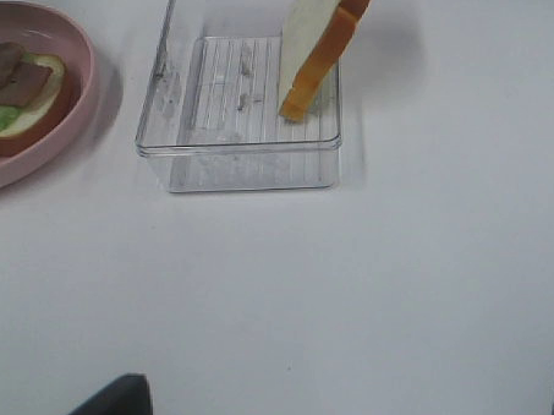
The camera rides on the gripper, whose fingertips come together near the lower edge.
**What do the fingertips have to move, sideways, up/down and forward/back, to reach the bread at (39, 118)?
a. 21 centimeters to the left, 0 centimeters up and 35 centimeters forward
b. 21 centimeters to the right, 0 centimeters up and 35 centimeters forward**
a.

